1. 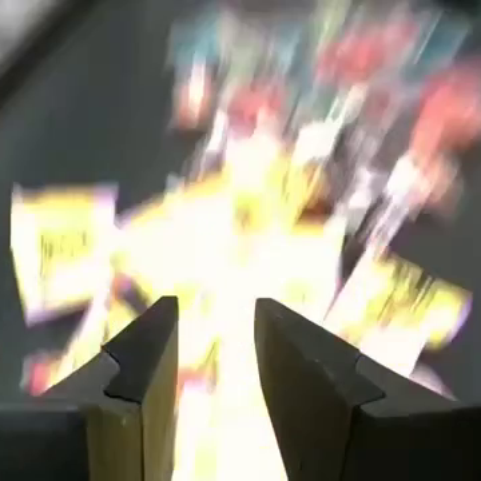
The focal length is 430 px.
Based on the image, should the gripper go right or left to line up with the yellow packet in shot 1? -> left
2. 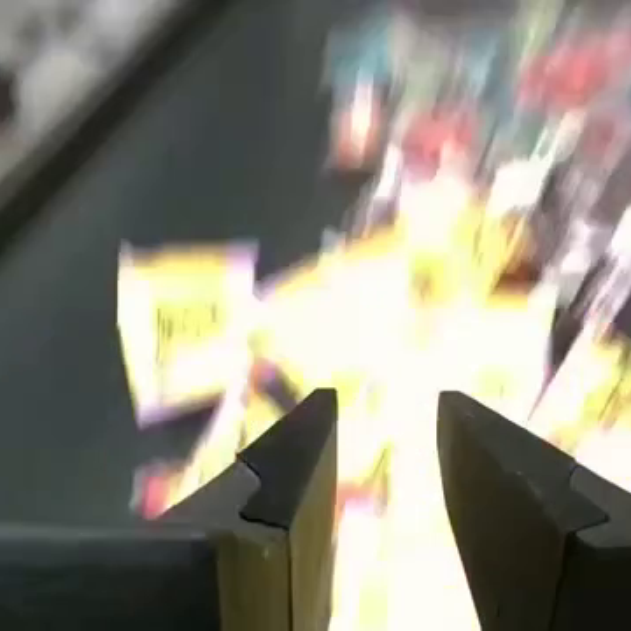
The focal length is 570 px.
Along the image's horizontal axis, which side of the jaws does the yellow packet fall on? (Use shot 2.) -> left
